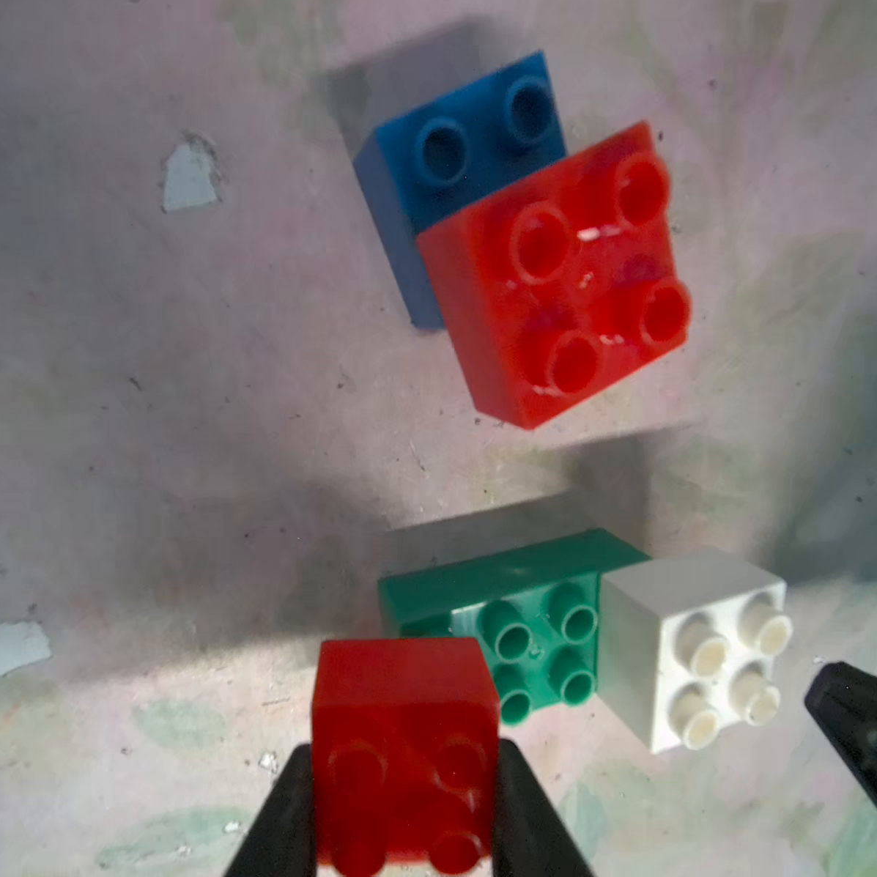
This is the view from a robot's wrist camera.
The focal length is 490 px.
Distance of the white brick near column 697, row 653 from the gripper fingertips?
1: 3 centimetres 2: 6 centimetres
Answer: 2
Distance of the red lego brick near column 406, row 729 from the gripper fingertips?
1: 4 centimetres 2: 2 centimetres
Answer: 2
Distance of the blue brick near column 447, row 149 from the gripper fingertips?
1: 18 centimetres 2: 34 centimetres 3: 10 centimetres
Answer: 3
Distance of the green brick near column 530, row 628 from the gripper fingertips?
1: 4 centimetres 2: 6 centimetres 3: 2 centimetres
Answer: 1
